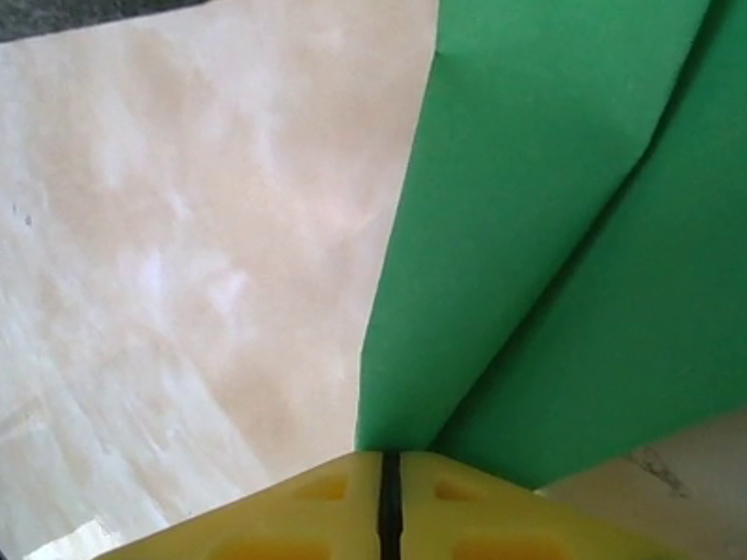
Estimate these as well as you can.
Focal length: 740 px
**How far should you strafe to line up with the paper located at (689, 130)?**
right 27 mm

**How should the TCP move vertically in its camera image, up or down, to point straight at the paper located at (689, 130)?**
up

